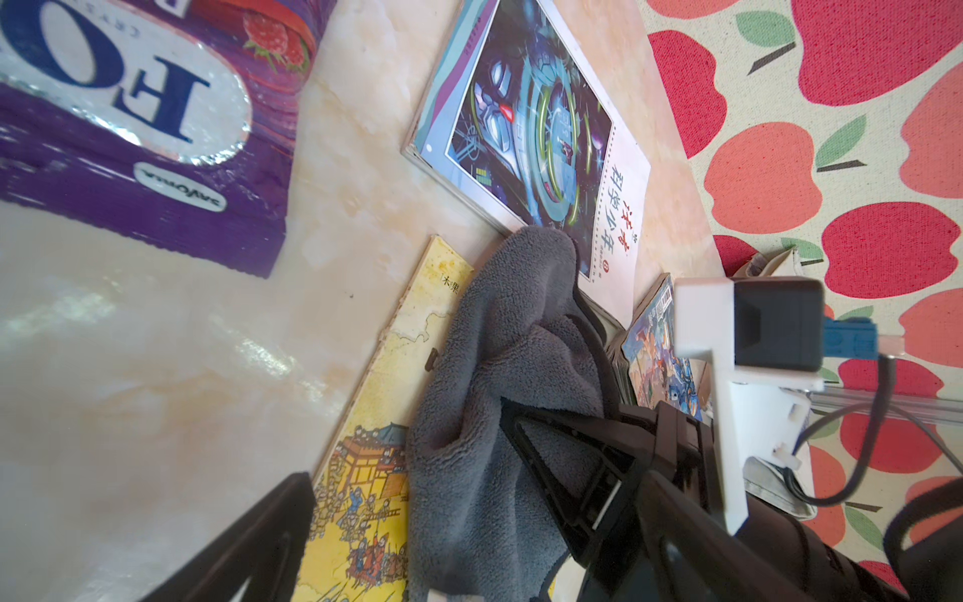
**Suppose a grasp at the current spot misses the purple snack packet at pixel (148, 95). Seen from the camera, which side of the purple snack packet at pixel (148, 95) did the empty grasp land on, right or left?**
Right

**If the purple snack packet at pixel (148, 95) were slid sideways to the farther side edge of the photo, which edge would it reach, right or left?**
Right

